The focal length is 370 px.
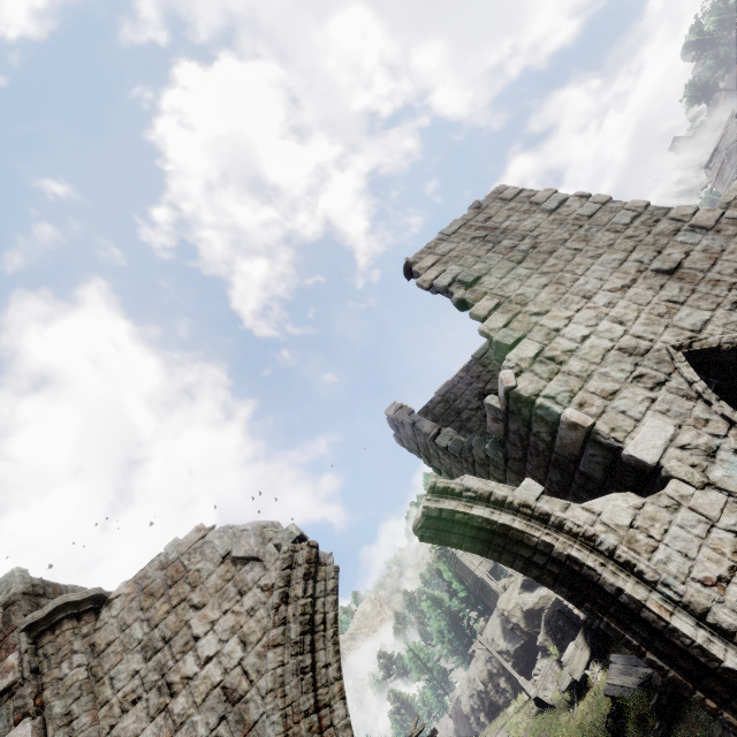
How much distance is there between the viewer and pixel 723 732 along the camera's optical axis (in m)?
8.92

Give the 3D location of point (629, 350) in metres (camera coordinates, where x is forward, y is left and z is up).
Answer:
(5.79, -4.10, 0.28)

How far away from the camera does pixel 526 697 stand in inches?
1068

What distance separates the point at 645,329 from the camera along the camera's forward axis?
5.97 m

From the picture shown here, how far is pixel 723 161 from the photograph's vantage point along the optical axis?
32938mm

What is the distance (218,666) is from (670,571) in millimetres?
5228

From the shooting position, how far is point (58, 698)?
14.5 feet

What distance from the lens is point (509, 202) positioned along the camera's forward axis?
9641 mm

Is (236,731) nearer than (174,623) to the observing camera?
Yes

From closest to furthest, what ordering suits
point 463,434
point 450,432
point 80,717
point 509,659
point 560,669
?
point 80,717 → point 450,432 → point 463,434 → point 560,669 → point 509,659

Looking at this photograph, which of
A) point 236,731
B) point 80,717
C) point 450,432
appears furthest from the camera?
point 450,432

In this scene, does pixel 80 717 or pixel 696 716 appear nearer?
pixel 80 717

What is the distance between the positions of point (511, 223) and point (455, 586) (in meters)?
51.0

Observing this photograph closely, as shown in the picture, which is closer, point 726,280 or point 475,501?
point 475,501

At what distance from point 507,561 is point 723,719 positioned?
6.89ft

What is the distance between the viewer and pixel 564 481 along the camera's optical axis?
6.50 m

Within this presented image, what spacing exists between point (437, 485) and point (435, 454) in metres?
5.84

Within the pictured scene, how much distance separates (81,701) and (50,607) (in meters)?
1.37

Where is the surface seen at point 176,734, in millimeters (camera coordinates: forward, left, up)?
(4070, 2118, -4039)

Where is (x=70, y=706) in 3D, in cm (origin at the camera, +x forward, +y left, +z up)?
(435, 352, -399)

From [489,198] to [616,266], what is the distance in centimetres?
422

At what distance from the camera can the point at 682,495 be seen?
14.2 ft

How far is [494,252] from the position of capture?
27.4 ft
